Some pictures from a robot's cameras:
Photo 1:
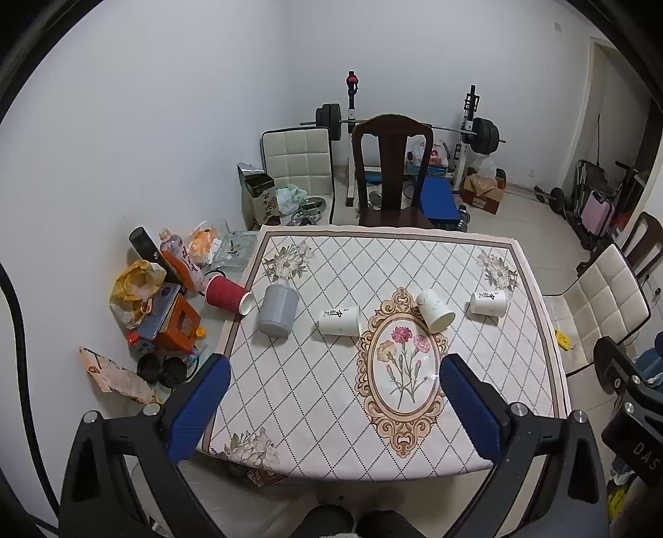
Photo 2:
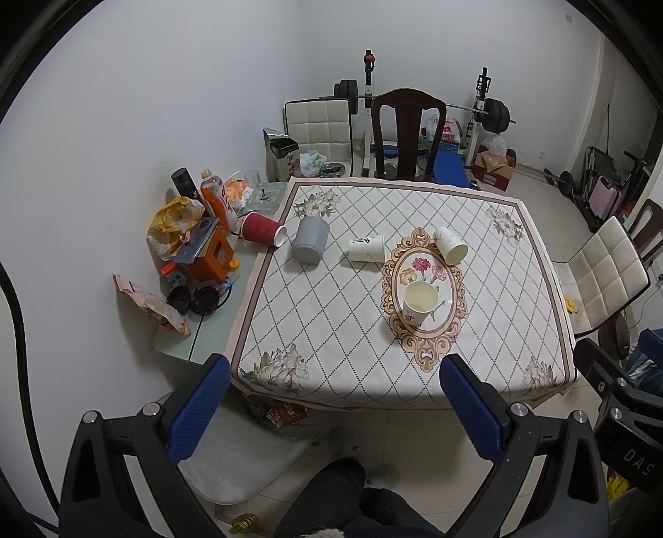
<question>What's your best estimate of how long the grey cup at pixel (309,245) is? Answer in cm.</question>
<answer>Taking its longest dimension, the grey cup at pixel (309,245) measures about 13.3 cm.</answer>
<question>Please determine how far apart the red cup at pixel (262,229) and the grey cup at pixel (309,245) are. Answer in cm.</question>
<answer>In the real scene, the red cup at pixel (262,229) and the grey cup at pixel (309,245) are separated by 15.8 cm, point to point.</answer>
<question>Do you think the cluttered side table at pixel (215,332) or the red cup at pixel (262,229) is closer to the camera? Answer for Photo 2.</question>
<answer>Of the cluttered side table at pixel (215,332) and the red cup at pixel (262,229), the one in front from the camera's view is the cluttered side table.</answer>
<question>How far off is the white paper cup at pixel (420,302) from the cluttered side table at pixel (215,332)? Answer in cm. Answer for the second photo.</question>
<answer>The distance from the cluttered side table at pixel (215,332) to the white paper cup at pixel (420,302) is 48.2 cm.</answer>
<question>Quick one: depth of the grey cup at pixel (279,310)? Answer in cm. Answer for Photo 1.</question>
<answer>The camera is separated from the grey cup at pixel (279,310) by 55.0 cm.</answer>
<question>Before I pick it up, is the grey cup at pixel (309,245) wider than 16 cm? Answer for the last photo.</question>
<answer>no</answer>
